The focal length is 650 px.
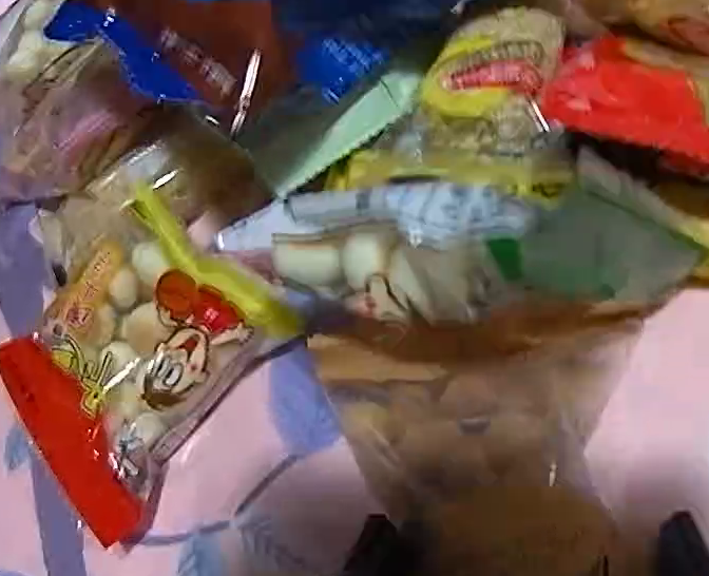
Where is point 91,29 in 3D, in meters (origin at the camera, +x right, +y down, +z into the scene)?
(-0.066, -0.062, 0.138)

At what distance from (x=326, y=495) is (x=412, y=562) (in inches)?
1.52

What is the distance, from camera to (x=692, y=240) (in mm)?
119

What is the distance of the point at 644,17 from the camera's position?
0.13 meters

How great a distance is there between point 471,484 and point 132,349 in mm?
93

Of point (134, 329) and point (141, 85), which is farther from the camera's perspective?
point (134, 329)

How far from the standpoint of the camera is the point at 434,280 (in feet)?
0.33

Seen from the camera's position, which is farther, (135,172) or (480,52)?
(135,172)

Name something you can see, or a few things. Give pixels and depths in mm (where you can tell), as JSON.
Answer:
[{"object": "snack packets", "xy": [500, 141], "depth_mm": 133}, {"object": "red packet", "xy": [690, 120], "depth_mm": 106}, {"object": "red-edged cartoon packet", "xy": [120, 352], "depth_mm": 156}, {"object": "clear-topped brown snack bag", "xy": [500, 521]}]

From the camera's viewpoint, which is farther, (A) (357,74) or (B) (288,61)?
(A) (357,74)

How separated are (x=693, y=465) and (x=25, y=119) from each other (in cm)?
24.0

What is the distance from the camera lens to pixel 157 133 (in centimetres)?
18.5

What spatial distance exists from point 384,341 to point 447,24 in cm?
7.8

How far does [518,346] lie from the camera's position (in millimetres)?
111

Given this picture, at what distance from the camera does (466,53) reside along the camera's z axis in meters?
0.14

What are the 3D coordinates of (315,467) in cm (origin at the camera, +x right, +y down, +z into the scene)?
(-1.0, 3.9, 14.1)

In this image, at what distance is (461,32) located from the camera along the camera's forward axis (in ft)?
0.47

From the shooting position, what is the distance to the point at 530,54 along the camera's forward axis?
0.448 feet
